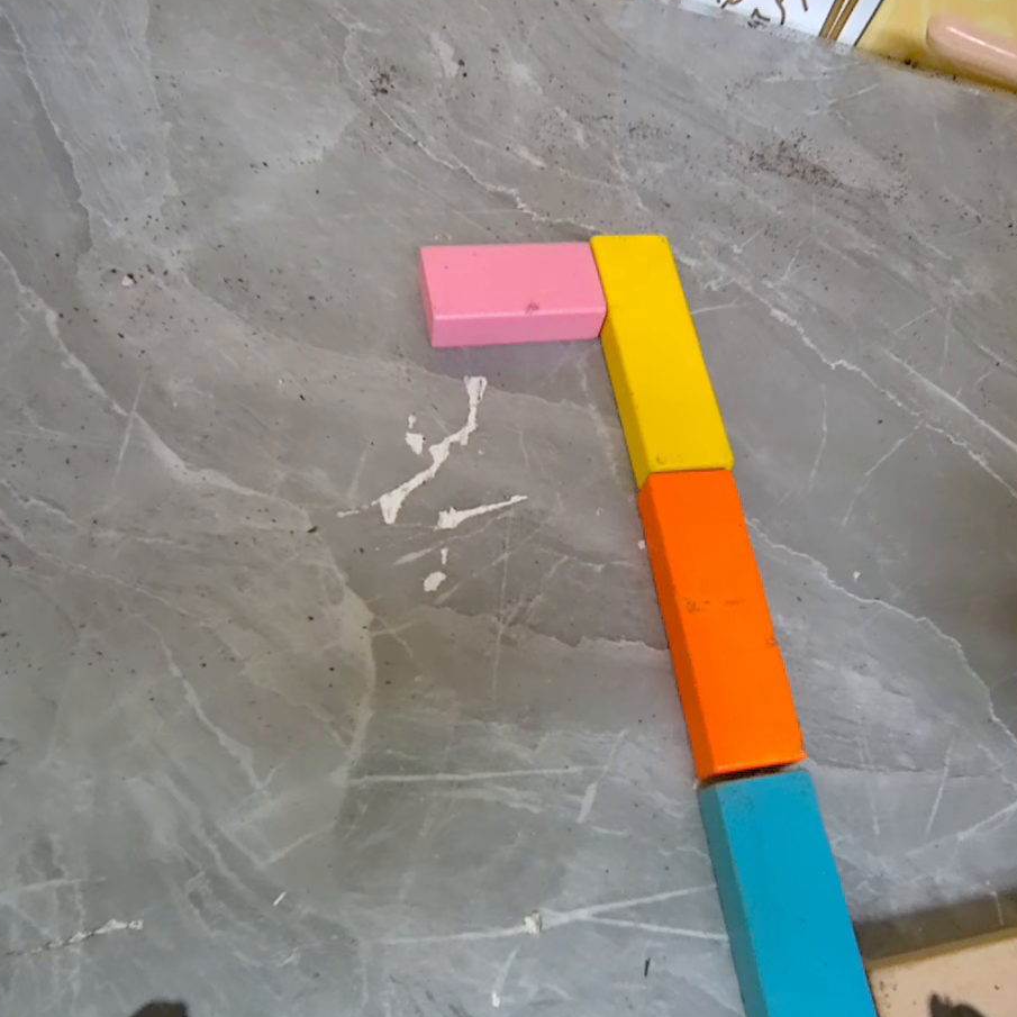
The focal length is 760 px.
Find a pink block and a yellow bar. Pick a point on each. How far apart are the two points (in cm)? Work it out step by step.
Pink block: at (506, 292), depth ≈ 25.1 cm
Yellow bar: at (647, 339), depth ≈ 25.7 cm
Difference across the image ≈ 5.0 cm
Depth difference = 25.7 - 25.1 = 0.6 cm
Straight-line distance = sqrt(difference across the image^2 + depth difference^2) = sqrt(5.0^2 + 0.6^2) = 5.0 cm
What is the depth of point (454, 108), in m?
0.298
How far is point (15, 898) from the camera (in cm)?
17.8
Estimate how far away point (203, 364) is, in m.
0.237
